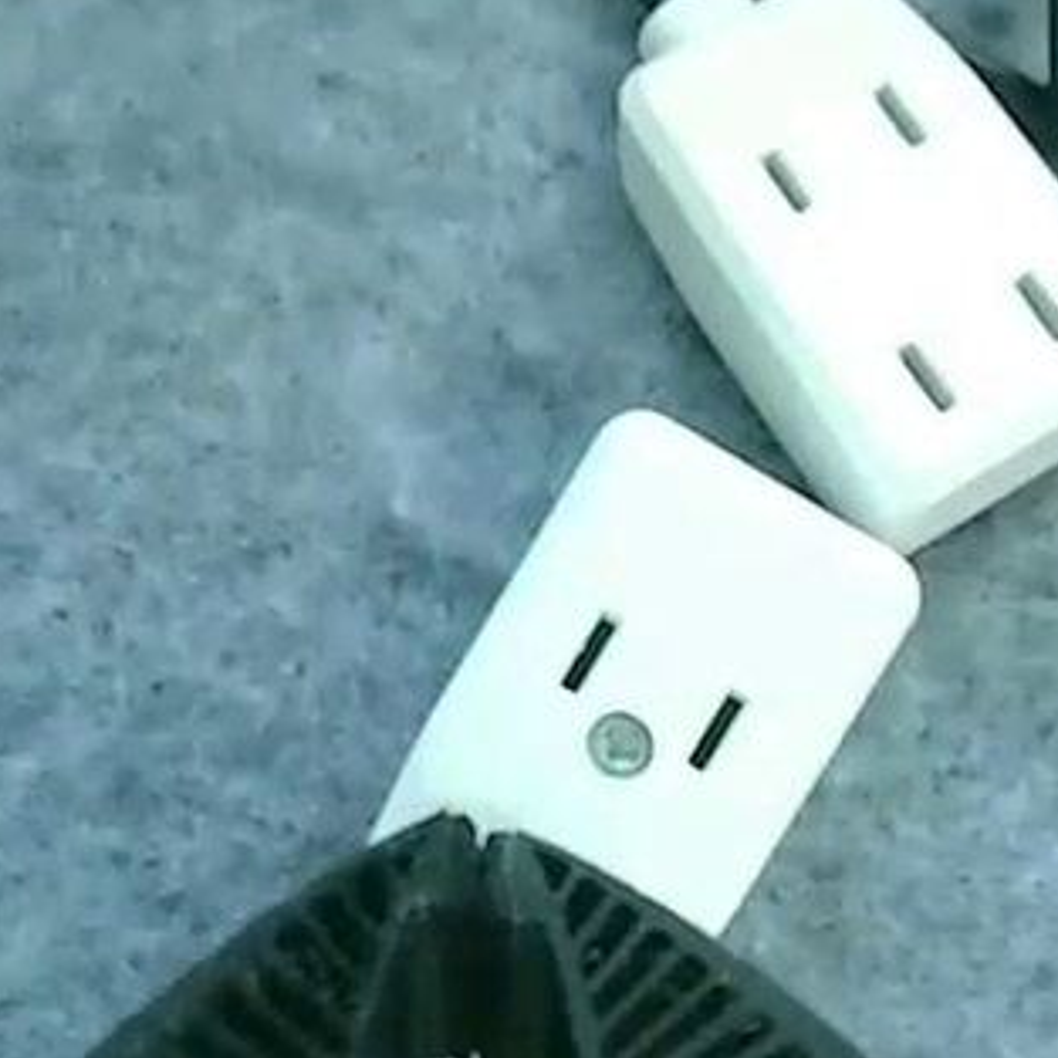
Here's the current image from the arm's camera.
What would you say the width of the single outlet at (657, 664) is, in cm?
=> 2.8 cm wide.
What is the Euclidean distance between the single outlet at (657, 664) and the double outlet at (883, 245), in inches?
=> approx 1.6 in
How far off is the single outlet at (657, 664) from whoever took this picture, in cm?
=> The camera is 11.5 cm from the single outlet at (657, 664).
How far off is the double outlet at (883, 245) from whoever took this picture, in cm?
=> The double outlet at (883, 245) sits about 12.8 cm away.
